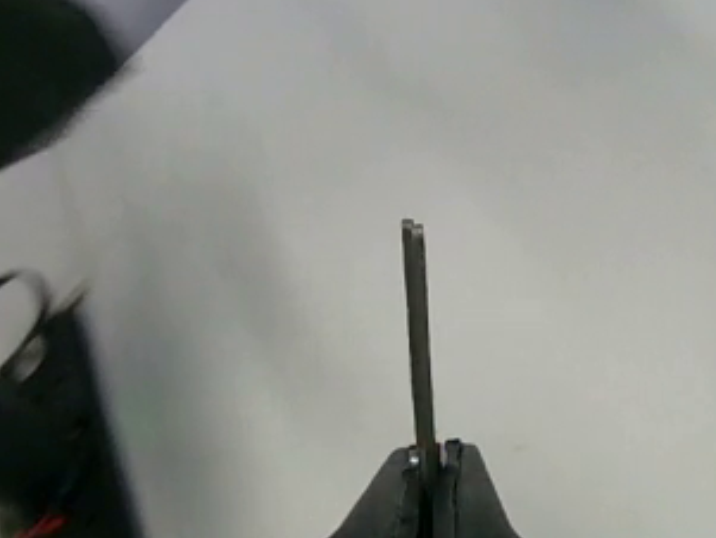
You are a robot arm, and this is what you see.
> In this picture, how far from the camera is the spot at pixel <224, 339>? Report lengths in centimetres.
49.8 centimetres.
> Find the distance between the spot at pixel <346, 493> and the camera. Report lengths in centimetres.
40.6 centimetres.
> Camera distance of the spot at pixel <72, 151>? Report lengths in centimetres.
68.6 centimetres.
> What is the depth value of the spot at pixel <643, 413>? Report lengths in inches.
13.2 inches.
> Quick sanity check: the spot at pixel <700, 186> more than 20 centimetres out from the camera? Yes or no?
Yes.
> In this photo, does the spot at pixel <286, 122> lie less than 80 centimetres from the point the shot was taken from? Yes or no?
Yes.
